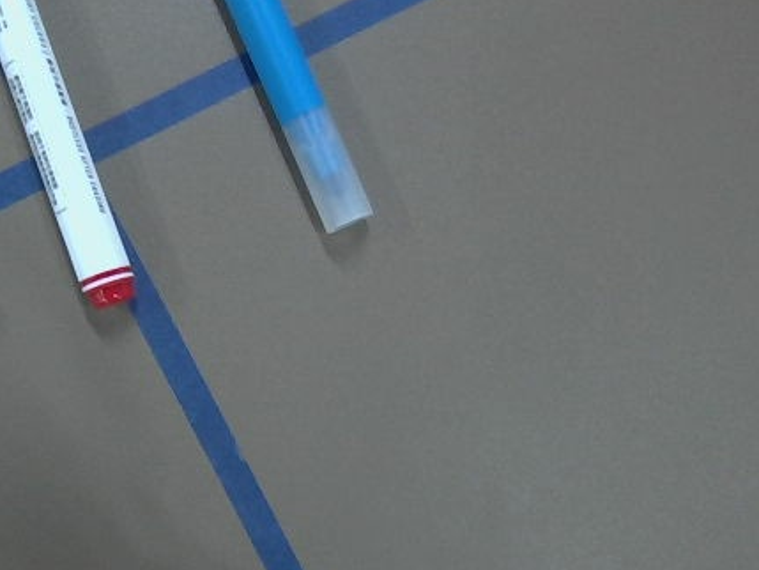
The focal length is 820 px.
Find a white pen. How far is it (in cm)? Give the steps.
Location: (23, 48)
Edges: (23, 124), (71, 107)
Span in pixels = sqrt((71 - 23)^2 + (124 - 107)^2) = 51 px
Real span: about 1.5 cm
Distance = focal length * real span / span in pixels = 820 * 1.5 / 51 = 24.1 cm
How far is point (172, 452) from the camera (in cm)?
25.1
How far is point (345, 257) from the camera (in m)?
0.256
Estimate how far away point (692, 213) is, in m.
0.269
